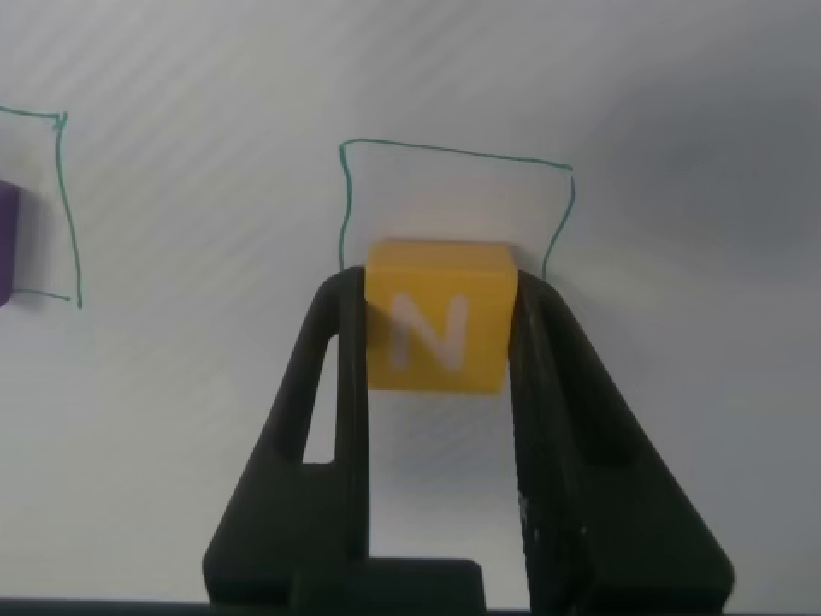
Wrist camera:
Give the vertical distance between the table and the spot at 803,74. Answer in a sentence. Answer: The spot at 803,74 is 0.0in above the table.
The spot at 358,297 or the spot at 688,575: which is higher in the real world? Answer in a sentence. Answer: Of the spot at 358,297 and the spot at 688,575, the spot at 688,575 is higher.
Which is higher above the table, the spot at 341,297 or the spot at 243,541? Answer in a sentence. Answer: Of the spot at 341,297 and the spot at 243,541, the spot at 243,541 is higher.
